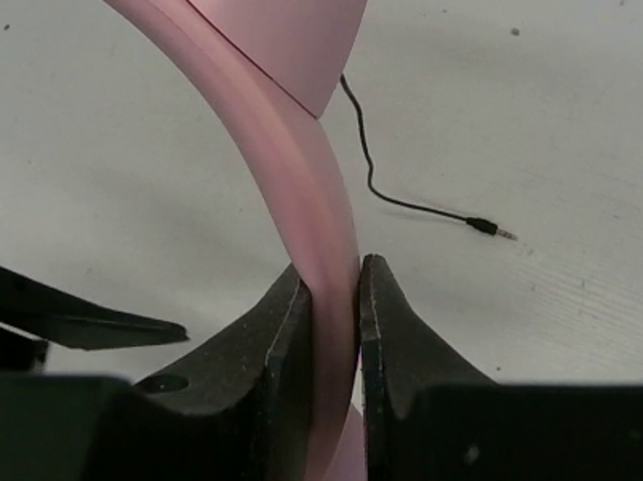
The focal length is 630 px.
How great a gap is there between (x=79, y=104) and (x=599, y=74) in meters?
0.430

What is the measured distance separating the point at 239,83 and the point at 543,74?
360 millimetres

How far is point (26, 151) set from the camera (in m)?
0.572

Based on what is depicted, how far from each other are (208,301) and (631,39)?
0.350m

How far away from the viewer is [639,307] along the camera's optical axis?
366 millimetres

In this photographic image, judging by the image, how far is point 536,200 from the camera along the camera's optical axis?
0.401 metres

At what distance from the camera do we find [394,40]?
46.0 cm

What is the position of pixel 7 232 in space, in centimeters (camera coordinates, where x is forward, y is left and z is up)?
(56.1, 27.1, 0.8)

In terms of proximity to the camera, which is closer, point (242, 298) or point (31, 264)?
point (242, 298)

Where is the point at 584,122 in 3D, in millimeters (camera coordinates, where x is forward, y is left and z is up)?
(398, -174, 78)

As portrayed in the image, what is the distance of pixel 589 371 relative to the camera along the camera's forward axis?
37.1cm

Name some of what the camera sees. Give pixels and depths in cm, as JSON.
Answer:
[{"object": "pink headband", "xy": [296, 176], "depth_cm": 11.2}]

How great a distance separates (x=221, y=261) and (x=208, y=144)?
96mm

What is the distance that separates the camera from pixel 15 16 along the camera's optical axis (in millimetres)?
613

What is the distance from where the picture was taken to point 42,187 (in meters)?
0.556

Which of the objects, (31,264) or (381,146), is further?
(31,264)

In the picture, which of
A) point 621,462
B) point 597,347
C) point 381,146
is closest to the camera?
point 621,462

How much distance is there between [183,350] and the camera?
1.557ft
